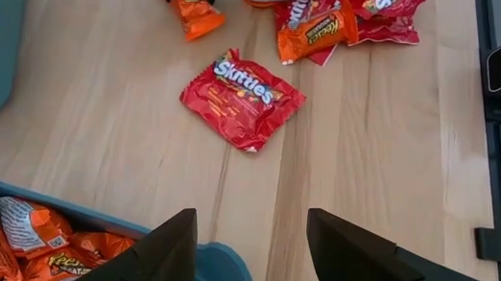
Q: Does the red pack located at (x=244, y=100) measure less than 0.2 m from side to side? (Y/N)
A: Y
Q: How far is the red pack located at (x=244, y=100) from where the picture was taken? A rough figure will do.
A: roughly 0.26 m
